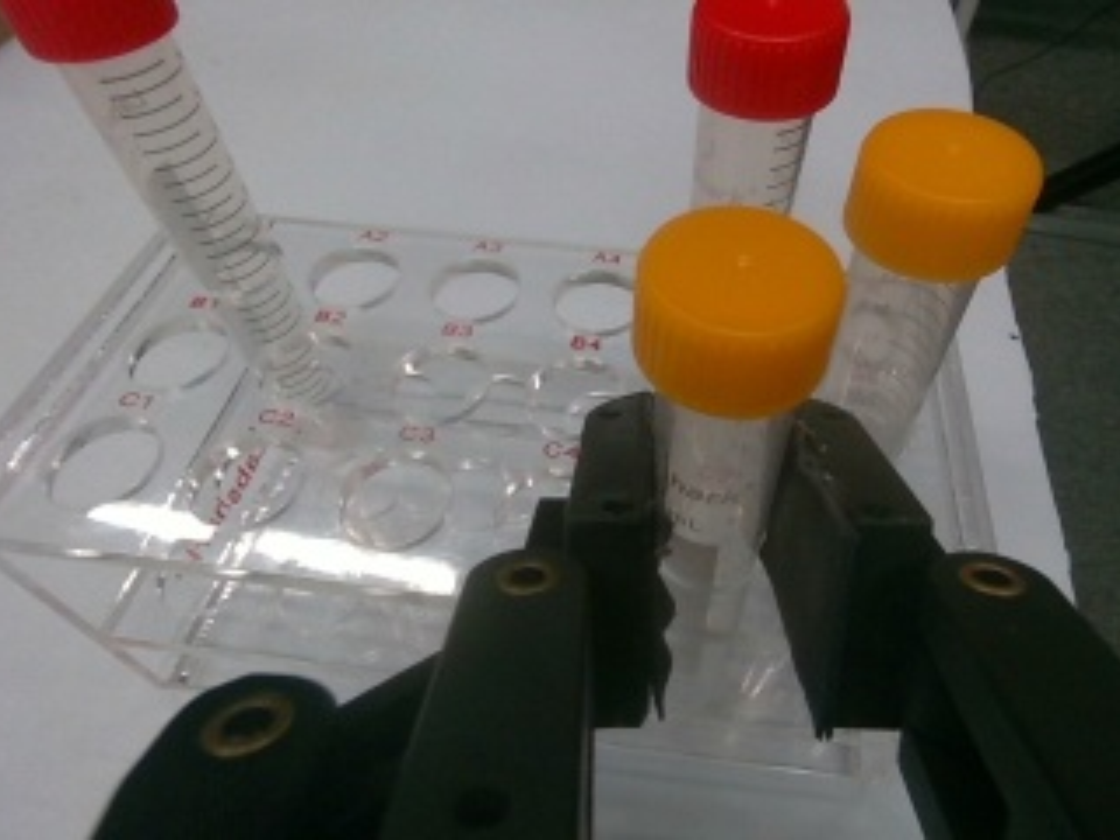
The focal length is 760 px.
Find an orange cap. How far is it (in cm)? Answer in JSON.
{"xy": [740, 285], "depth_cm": 6.0}
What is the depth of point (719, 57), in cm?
9.7
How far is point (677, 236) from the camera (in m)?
0.063
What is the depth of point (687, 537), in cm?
8.9
